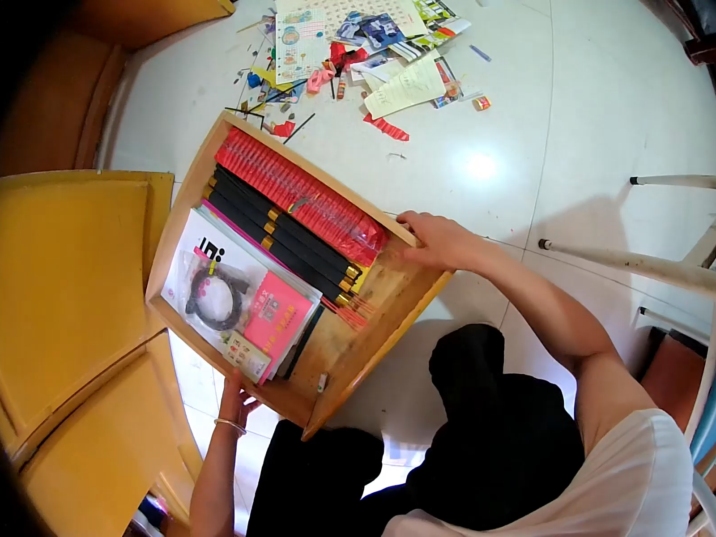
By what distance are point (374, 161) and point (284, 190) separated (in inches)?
6.19

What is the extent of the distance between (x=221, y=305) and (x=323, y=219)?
0.250 meters

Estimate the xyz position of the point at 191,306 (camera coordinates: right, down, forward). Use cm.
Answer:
(-32.8, 6.8, 46.3)

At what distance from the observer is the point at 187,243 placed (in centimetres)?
45.1

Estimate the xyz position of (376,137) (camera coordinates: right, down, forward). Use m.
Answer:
(0.026, -0.223, 0.430)

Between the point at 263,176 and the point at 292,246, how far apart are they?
0.125 m

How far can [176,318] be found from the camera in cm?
47.2

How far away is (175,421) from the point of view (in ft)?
1.782

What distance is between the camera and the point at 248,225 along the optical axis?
0.446m

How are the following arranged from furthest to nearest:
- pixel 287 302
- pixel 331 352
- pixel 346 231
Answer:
1. pixel 331 352
2. pixel 287 302
3. pixel 346 231

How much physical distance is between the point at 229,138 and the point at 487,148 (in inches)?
17.54

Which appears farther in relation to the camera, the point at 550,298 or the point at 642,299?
the point at 642,299

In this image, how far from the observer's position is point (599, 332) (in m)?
0.224

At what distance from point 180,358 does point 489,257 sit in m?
0.725

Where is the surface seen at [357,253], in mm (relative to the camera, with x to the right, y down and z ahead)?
(0, -23, 416)

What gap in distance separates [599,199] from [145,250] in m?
0.966

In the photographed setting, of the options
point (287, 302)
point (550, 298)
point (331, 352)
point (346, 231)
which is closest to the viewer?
point (550, 298)

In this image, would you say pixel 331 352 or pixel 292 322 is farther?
pixel 331 352

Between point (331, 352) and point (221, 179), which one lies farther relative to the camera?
point (331, 352)

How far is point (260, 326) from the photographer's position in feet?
1.523

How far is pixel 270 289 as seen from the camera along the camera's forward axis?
1.482ft

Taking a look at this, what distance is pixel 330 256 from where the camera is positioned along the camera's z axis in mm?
442

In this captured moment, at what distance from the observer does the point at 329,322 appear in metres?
0.507
